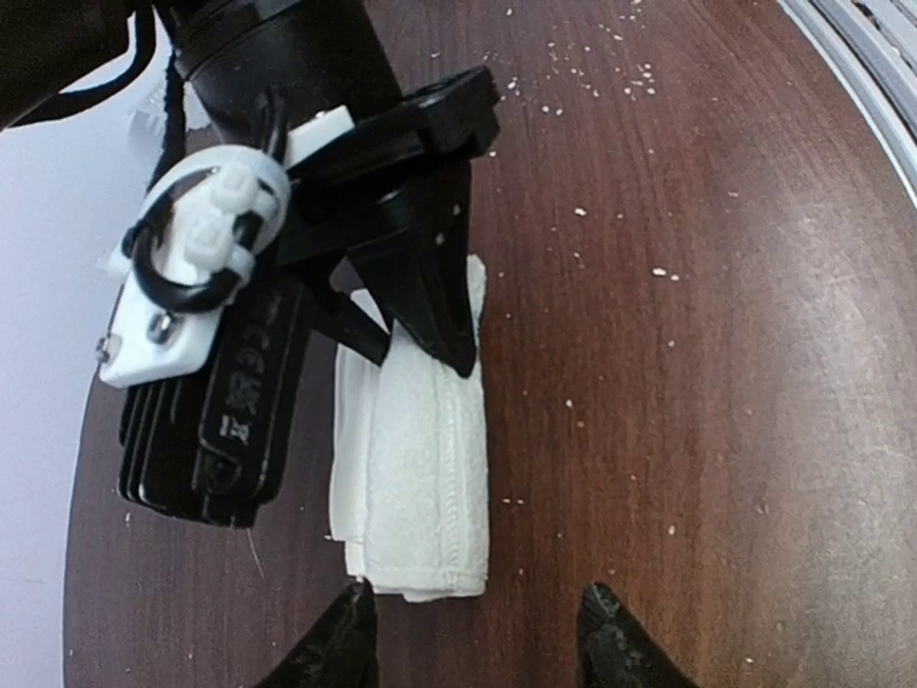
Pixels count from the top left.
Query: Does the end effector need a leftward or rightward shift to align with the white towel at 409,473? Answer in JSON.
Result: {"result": "left"}
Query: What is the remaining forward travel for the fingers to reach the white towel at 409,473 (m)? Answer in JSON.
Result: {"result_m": 0.057}
